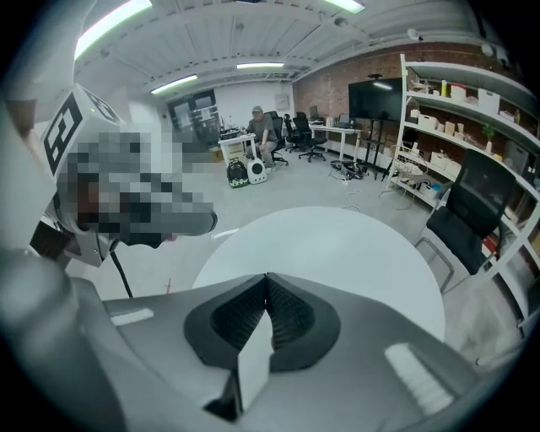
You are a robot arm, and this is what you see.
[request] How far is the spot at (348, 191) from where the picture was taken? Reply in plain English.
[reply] The spot at (348, 191) has a depth from the camera of 1.497 m.
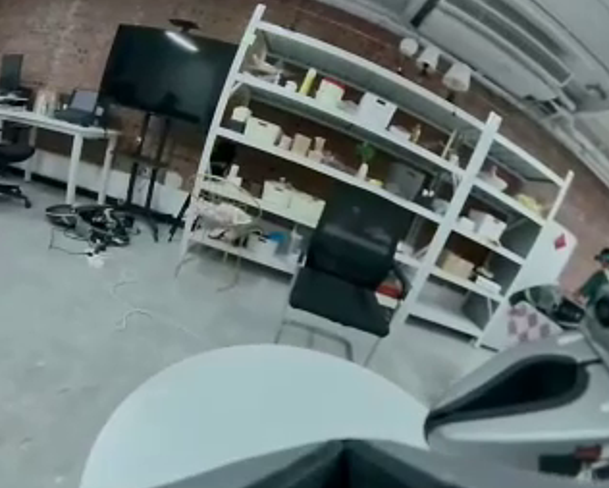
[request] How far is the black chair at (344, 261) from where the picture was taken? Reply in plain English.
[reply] The black chair at (344, 261) has a depth from the camera of 1.520 m.
